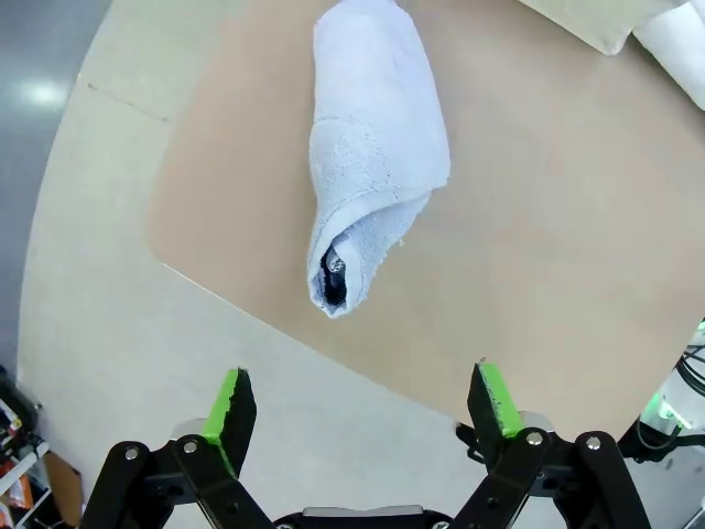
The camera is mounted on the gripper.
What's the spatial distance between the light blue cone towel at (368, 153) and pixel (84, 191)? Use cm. Roughly 152.9 cm
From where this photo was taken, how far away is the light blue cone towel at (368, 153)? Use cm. Roughly 18.0 cm
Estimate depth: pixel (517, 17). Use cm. Roughly 28.3 cm
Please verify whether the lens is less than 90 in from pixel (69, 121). Yes
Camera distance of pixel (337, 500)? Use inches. Roughly 59.9 in
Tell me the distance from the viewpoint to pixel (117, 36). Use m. Roughly 1.120 m
